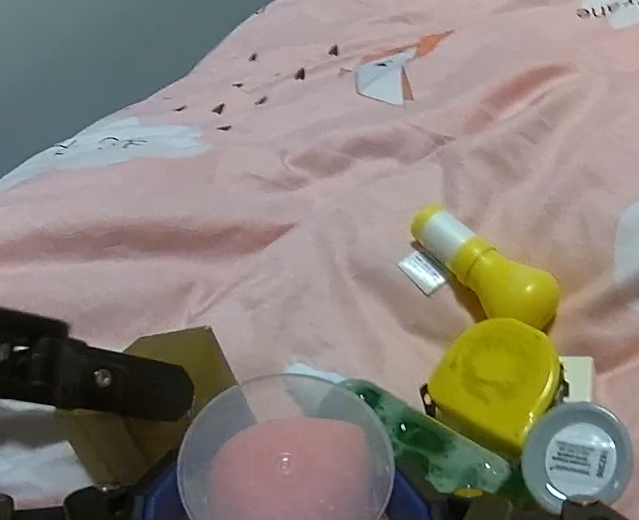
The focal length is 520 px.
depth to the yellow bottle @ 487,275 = 0.243 meters
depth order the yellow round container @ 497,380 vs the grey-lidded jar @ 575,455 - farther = The yellow round container
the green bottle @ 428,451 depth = 0.171 meters
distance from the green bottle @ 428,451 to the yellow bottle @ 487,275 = 0.102 meters
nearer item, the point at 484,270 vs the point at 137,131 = The point at 484,270
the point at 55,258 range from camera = 0.282 meters
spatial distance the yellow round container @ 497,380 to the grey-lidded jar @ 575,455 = 0.051 meters
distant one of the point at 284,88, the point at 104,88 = The point at 104,88
